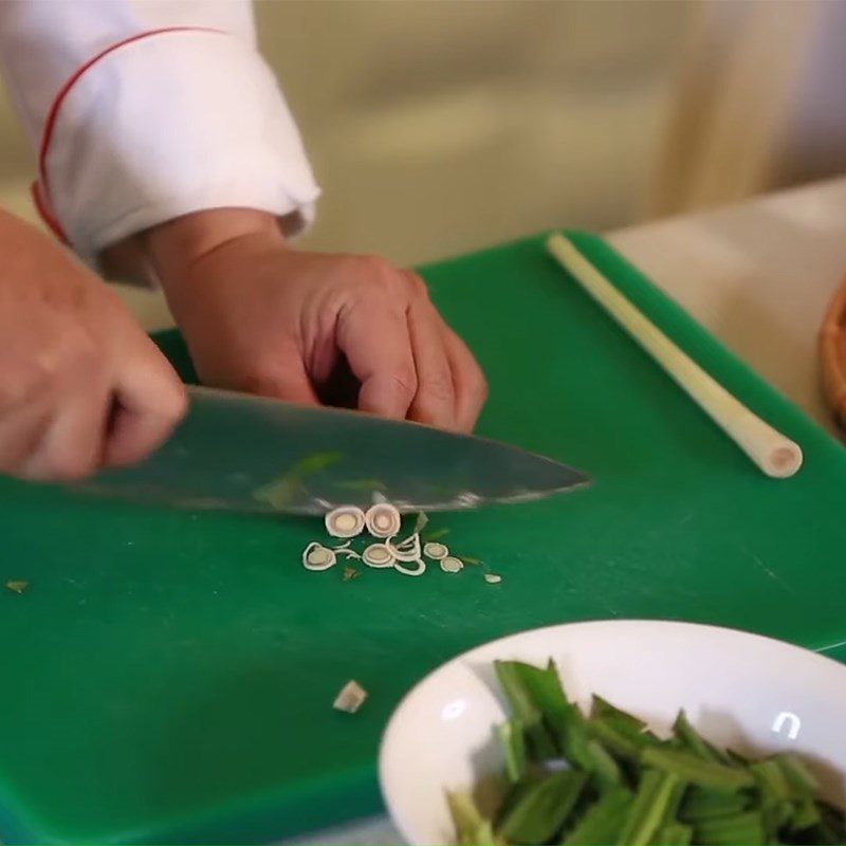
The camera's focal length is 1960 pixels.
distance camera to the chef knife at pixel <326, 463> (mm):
792
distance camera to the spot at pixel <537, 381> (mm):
910
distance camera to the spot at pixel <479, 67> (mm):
1196
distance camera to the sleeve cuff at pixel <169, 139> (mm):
874
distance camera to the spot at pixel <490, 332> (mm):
948
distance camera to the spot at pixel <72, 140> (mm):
884
